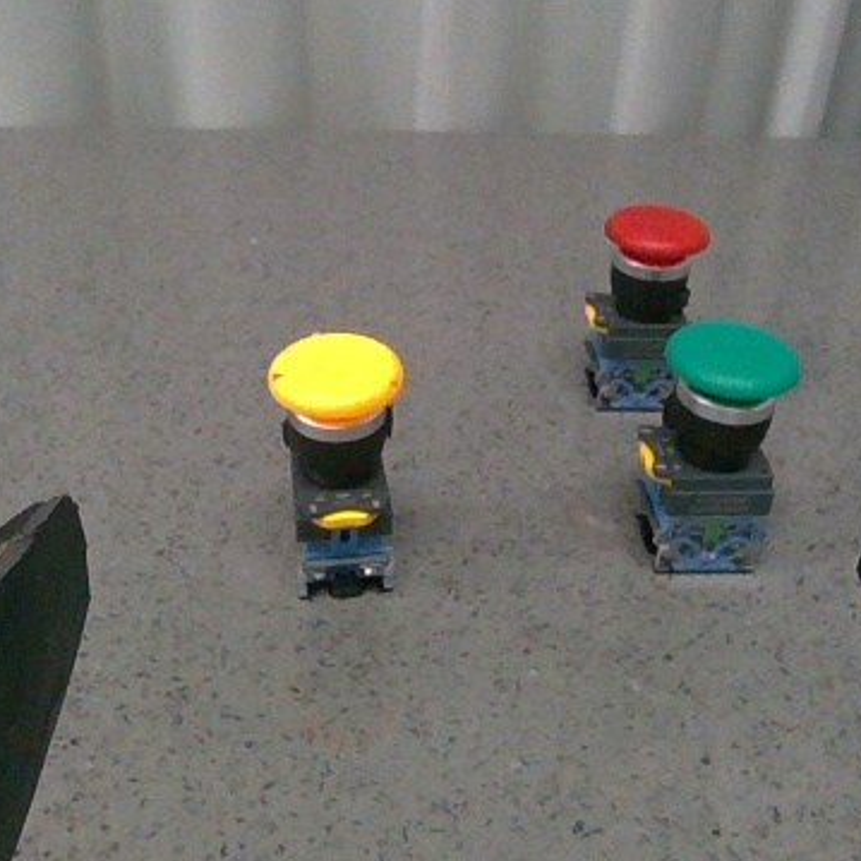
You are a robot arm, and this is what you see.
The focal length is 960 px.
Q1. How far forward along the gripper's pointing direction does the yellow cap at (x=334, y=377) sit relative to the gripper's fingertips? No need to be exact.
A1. Still 6 inches.

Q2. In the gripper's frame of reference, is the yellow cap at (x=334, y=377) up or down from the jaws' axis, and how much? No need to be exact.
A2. Move the gripper 3 inches down.

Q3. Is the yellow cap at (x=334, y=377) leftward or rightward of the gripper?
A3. For the yellow cap at (x=334, y=377), it's left.

